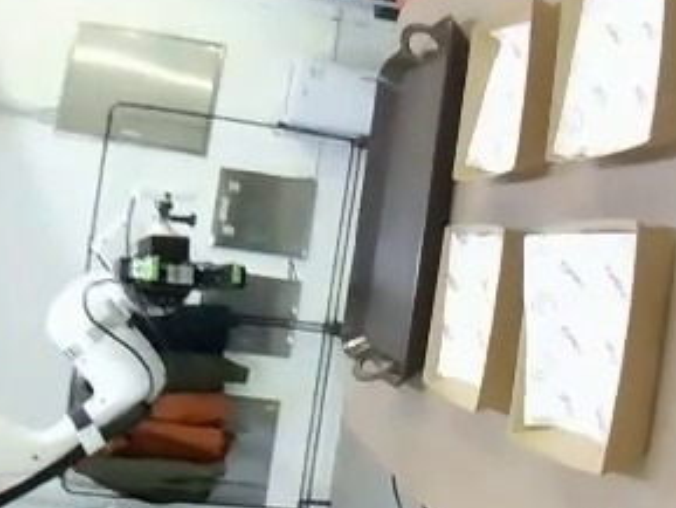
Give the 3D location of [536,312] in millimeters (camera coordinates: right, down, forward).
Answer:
(134, 39, 559)

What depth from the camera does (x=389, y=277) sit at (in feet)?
3.292

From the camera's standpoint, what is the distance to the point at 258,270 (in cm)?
441.5

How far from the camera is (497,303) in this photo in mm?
637

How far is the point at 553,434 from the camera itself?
527 millimetres

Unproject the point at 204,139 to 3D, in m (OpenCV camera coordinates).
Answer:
(-0.703, -0.609, 4.431)

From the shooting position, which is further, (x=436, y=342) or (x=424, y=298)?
(x=424, y=298)

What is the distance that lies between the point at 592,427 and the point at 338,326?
157.02 inches

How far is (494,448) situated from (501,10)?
39.4 centimetres

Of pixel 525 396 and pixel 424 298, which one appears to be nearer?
pixel 525 396

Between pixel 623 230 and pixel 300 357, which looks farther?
pixel 300 357

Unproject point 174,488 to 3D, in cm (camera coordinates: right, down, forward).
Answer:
(-80.3, 113.7, 399.0)

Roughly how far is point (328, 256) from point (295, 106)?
0.821m

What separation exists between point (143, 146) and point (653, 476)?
13.689ft

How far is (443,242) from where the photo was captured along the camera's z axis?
2.760 ft

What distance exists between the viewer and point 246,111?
446.8cm

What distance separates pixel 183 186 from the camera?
4.412 metres

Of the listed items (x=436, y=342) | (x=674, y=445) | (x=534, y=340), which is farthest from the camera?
(x=436, y=342)

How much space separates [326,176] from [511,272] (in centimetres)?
392.0

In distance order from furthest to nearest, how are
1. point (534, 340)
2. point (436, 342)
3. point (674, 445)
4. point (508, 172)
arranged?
point (436, 342) > point (508, 172) > point (534, 340) > point (674, 445)

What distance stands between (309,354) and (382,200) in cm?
339.8

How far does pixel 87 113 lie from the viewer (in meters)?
4.329

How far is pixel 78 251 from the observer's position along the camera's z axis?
168.55 inches
